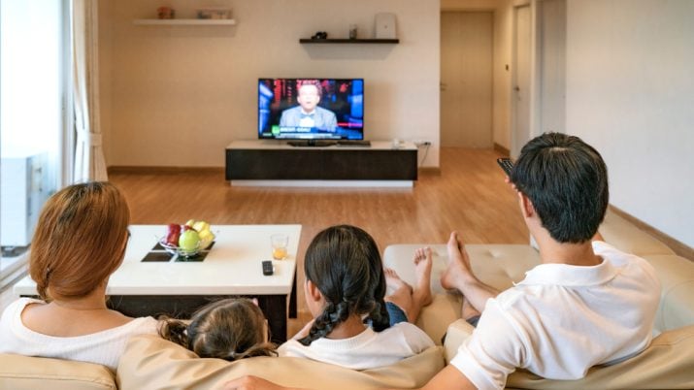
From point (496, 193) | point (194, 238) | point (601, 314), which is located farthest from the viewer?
point (496, 193)

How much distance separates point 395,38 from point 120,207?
6629 millimetres

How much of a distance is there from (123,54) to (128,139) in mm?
1020

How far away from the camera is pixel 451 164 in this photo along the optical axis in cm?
905

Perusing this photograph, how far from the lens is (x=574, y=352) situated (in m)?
1.17

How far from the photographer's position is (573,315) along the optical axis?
3.89 feet

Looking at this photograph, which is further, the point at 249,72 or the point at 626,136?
the point at 249,72

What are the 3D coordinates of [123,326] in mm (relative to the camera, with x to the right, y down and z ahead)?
(-457, 269, 1318)

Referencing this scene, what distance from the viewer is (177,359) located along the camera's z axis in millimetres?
1140

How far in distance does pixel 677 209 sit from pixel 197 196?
4.40 metres

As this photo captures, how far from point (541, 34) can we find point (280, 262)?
20.7ft

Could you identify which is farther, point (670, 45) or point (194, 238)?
point (670, 45)

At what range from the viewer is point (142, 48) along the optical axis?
25.5ft

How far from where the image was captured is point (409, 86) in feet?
25.5

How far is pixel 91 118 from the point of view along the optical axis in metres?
5.11

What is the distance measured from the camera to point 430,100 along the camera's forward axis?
7.81 m

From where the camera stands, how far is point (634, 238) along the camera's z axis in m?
2.28

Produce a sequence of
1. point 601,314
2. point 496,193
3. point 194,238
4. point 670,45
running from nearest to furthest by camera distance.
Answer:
point 601,314 < point 194,238 < point 670,45 < point 496,193

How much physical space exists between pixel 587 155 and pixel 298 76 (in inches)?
264

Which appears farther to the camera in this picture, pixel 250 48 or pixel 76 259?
pixel 250 48

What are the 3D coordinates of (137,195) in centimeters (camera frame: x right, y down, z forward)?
(-217, 1, 666)

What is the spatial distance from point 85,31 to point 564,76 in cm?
535

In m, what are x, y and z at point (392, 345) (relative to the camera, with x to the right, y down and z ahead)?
(0.09, 0.31, 1.32)
